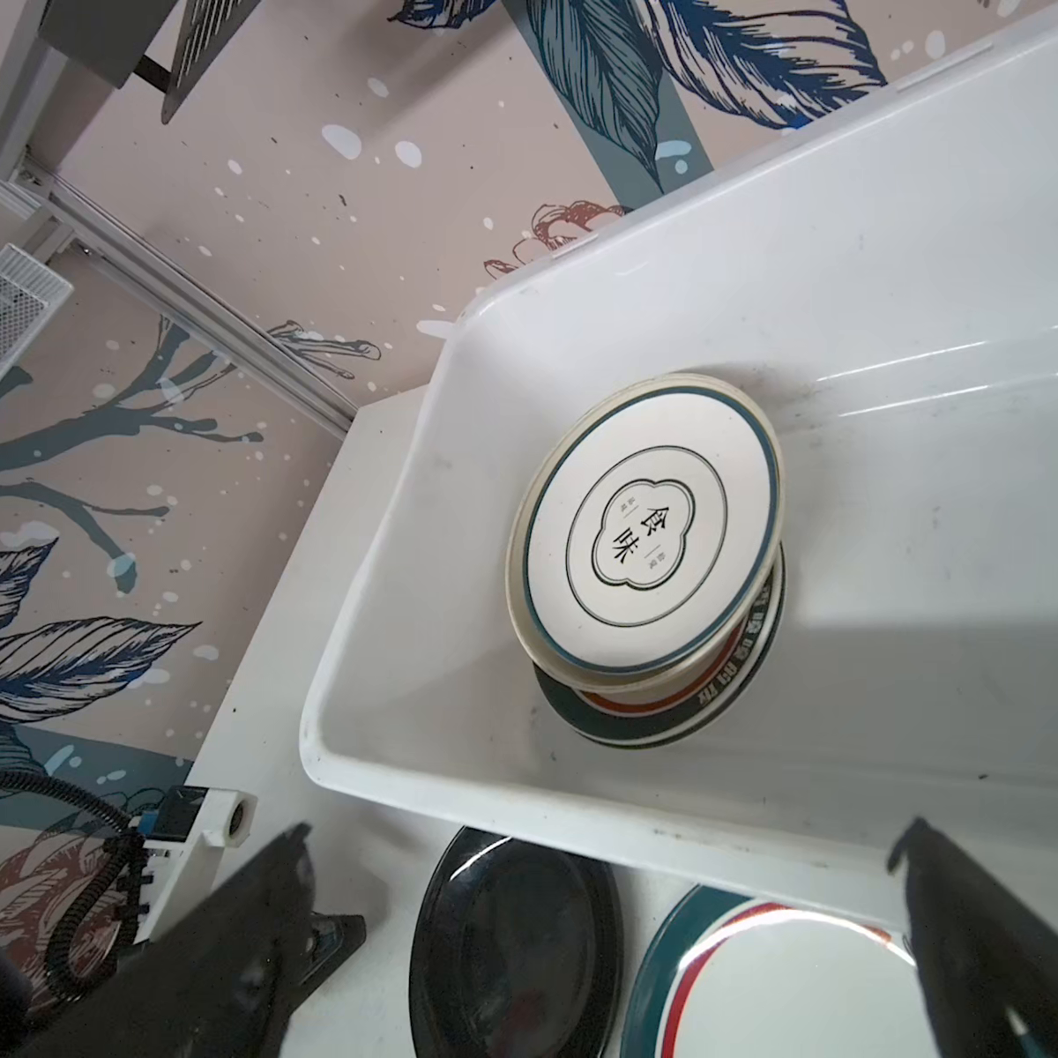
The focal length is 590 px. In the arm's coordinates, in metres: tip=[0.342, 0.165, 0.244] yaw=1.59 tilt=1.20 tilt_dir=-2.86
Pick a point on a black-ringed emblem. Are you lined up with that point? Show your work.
Black-ringed emblem: at (644, 540)
Spot straight below the gripper: (790, 912)
Error right in the image ≈ -0.088 m
Error up in the image ≈ 0.202 m
Image right, in the arm's axes = (cos(yaw), sin(yaw)) = (cos(1.59), sin(1.59)) = (-0.019, 1.000)
Image up, in the arm's axes = (-sin(yaw), cos(yaw)) = (-1.000, -0.019)
Move = error right × image right + error up × image up = -0.088 × (-0.019, 1.000) + 0.202 × (-1.000, -0.019) = (-0.200, -0.092) m
Target = tip + move = (0.342, 0.165) + (-0.200, -0.092) = (0.142, 0.073) m
Distance to move = √((-0.200)² + (-0.092)²) = 0.220 m
Lined up (within 0.02 m)? 0.220 ≥ 0.02, so no
